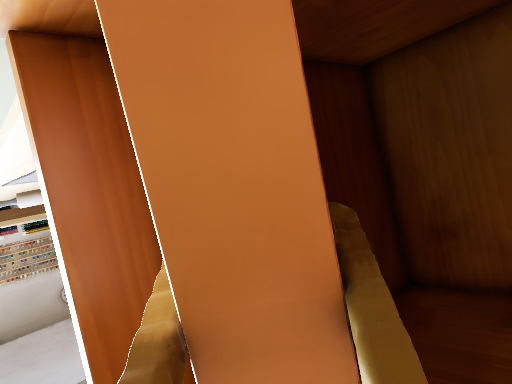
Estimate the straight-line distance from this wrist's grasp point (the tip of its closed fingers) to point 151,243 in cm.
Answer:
13.2

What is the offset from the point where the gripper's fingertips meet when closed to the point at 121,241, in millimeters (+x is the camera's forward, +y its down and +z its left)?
(87, 11, 101)

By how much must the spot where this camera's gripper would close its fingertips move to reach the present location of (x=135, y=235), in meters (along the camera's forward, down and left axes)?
(0.094, 0.008, 0.093)

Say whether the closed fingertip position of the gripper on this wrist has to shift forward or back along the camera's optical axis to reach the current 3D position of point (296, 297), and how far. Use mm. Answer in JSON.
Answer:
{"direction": "back", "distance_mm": 68}

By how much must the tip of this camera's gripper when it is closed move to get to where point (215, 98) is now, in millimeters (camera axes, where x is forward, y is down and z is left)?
(-78, -50, 14)

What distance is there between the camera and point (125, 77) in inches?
3.67

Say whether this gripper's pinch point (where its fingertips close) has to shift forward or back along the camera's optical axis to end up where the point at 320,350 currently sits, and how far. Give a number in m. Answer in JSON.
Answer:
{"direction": "back", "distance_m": 0.066}

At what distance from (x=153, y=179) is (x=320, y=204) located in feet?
0.153

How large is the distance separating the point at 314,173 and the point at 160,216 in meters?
0.044

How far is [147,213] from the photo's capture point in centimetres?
27.4

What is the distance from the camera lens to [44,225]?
3281mm

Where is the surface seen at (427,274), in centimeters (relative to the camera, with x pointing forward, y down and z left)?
(50.2, 11.7, -24.2)

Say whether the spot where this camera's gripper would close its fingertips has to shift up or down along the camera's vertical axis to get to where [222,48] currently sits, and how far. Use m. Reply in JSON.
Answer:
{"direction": "up", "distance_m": 0.062}

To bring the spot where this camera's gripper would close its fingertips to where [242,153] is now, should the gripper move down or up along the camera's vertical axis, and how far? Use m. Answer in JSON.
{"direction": "up", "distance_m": 0.035}

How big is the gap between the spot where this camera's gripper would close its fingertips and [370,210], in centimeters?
34.3

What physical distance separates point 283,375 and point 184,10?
10.6cm

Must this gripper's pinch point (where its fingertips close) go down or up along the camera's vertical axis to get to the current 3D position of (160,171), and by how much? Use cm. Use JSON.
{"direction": "up", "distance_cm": 3.0}

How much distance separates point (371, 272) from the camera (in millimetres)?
110

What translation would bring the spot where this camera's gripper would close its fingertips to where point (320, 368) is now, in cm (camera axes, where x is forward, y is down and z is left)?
(-6.5, 2.8, -1.6)

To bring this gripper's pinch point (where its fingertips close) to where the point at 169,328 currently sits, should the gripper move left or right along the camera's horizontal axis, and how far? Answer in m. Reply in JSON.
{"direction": "left", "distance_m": 0.029}
